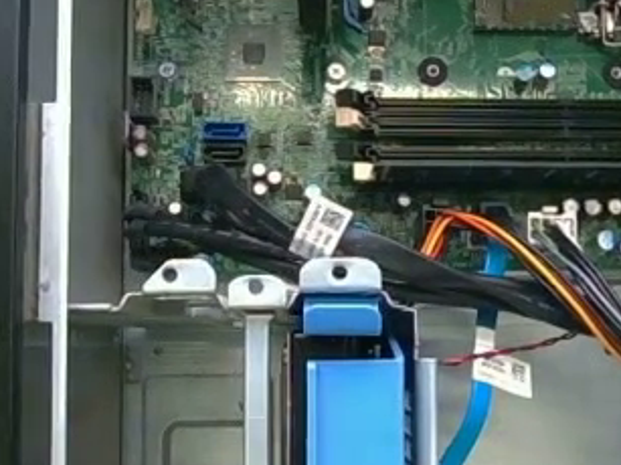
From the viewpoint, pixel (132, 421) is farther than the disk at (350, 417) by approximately 6 inches.
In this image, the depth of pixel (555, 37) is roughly 13 inches.
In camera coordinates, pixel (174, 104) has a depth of 13 inches.
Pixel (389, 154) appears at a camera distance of 12 inches.
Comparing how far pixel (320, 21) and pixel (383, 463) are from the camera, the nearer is pixel (383, 463).
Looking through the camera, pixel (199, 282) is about 7 inches away.
